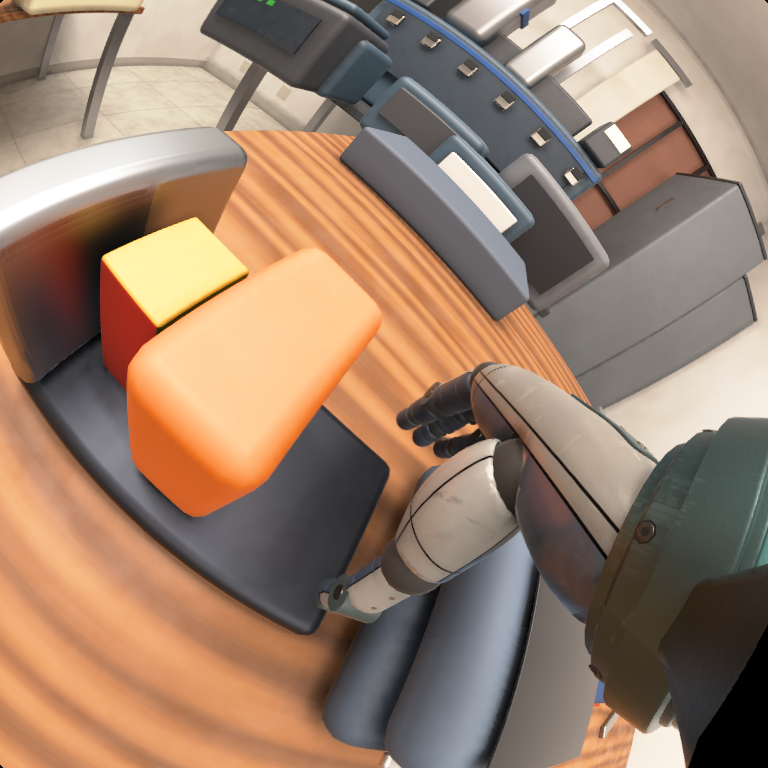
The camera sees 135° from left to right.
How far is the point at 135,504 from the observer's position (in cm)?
11.6

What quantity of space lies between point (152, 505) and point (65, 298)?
102 mm

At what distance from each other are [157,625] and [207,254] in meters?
0.188

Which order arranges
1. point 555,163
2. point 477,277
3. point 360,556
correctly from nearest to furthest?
point 360,556 < point 477,277 < point 555,163

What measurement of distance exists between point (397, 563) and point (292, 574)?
95mm

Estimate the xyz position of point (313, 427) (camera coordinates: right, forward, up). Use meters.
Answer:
(-0.046, 0.206, -0.028)

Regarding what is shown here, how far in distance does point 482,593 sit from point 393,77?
179.0 cm

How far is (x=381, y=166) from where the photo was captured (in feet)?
1.634

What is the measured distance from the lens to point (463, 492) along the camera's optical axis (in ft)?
0.255

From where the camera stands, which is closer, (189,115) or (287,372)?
(287,372)

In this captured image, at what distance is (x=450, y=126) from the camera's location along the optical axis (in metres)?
0.731

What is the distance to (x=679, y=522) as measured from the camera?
0.029 metres

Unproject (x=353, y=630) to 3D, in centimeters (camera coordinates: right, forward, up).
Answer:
(-2.1, 18.1, -17.1)

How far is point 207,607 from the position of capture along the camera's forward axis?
0.134 metres

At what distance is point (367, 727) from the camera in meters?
0.108

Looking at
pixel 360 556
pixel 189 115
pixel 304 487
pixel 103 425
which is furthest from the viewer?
pixel 189 115

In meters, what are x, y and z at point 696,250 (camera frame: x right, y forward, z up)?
(1.579, 1.004, 0.674)

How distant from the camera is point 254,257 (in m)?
0.276

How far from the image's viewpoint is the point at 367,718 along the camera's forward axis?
0.112 metres

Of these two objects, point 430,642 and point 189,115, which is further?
point 189,115

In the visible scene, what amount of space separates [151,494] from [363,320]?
0.426 feet

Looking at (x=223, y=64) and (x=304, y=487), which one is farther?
(x=223, y=64)

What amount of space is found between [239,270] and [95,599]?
7.22 inches
